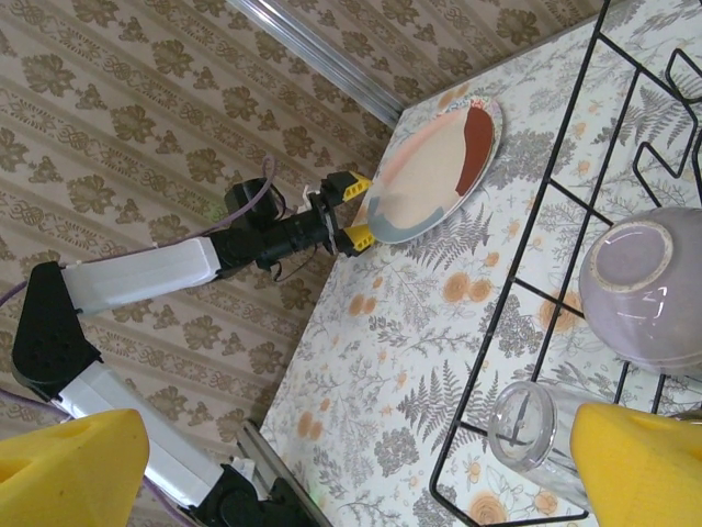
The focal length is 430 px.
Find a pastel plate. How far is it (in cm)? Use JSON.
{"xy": [434, 170], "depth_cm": 68.3}
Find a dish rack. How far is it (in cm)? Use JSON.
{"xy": [454, 427], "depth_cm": 28.9}
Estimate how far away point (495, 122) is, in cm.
59.9
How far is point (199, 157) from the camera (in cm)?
79.1
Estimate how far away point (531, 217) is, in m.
0.321
